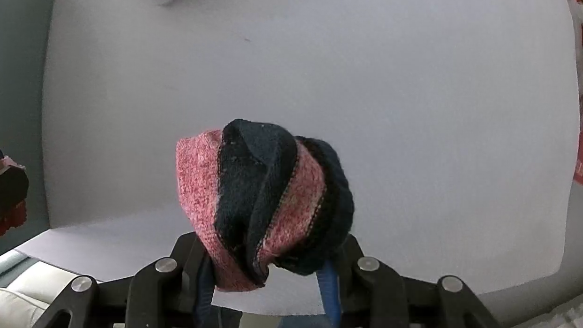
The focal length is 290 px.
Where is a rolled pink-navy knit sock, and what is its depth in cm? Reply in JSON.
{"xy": [264, 200], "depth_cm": 7.7}
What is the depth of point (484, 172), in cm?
16.4
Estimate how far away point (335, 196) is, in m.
0.079
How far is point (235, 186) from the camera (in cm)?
8.2
